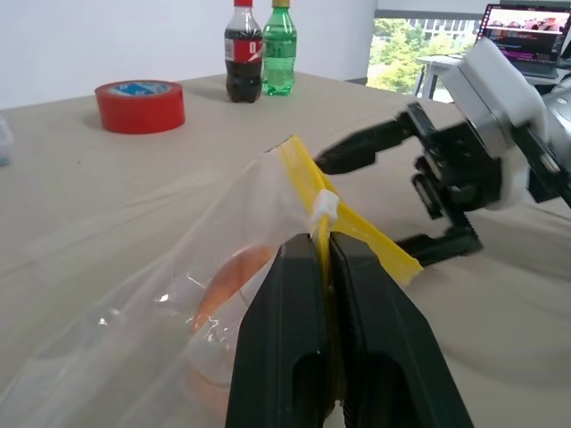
(1) Give me the range from the camera to the spot at pixel (158, 187).
1. 0.32 m 2. 0.13 m 3. 0.20 m
Solution: 1
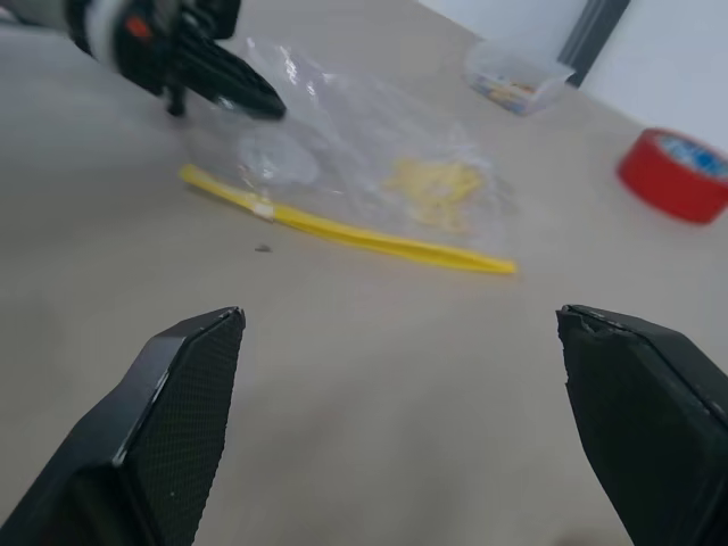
(2) Give me the range from the camera to the spot at pixel (472, 84).
1. 0.57 m 2. 1.71 m 3. 0.99 m 4. 0.33 m
Solution: 1
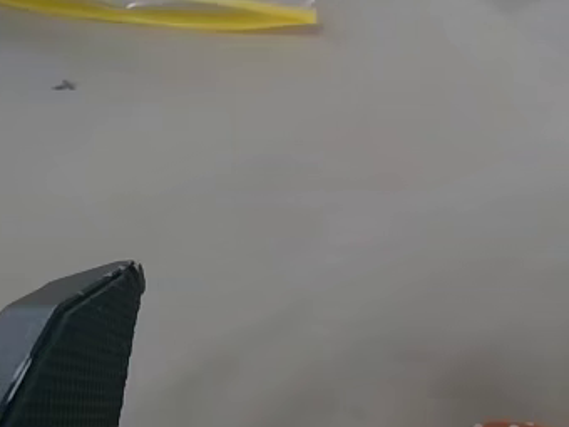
(3) Give me the range from the camera to the spot at pixel (54, 411).
1. 0.04 m 2. 0.07 m 3. 0.03 m
Solution: 2
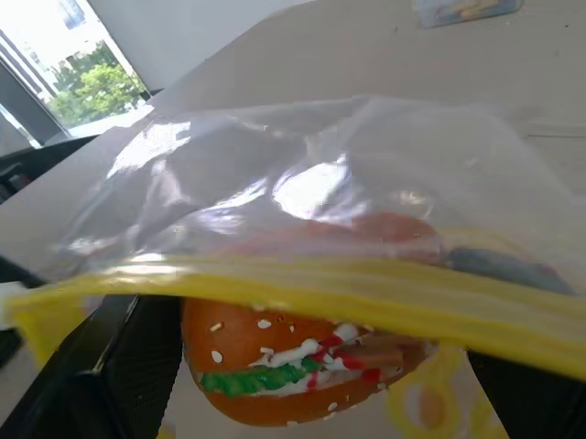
(4) Give me the range from the camera to the spot at pixel (255, 299).
1. 0.06 m 2. 0.03 m
Solution: 1
